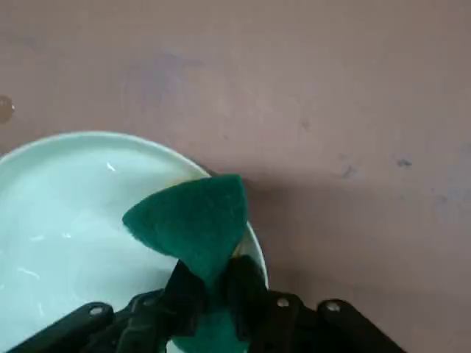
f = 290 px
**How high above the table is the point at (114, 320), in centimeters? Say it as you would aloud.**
Eight centimetres.

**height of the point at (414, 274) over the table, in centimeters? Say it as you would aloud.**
Zero centimetres.

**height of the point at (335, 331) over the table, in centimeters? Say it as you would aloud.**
Eight centimetres.

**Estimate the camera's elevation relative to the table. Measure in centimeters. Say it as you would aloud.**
Seventeen centimetres.

